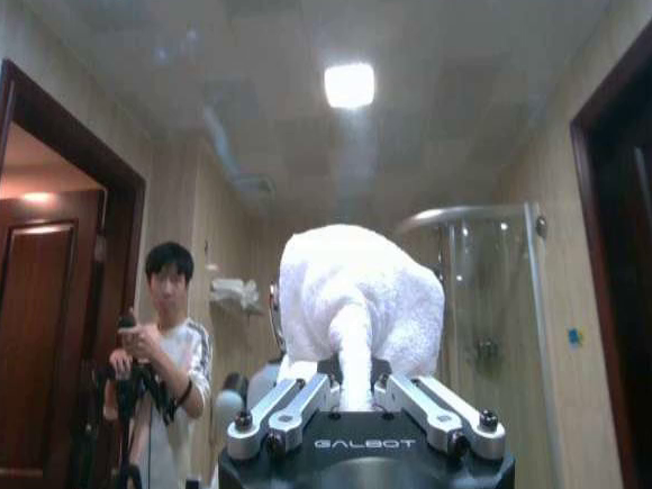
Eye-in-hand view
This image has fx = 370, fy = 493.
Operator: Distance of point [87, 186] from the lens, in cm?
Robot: 188.8
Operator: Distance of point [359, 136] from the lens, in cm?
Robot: 202.1
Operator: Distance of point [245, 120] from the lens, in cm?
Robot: 189.6
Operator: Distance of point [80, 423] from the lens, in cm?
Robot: 164.0
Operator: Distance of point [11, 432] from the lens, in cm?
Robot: 163.9
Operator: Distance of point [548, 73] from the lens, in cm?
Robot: 167.8
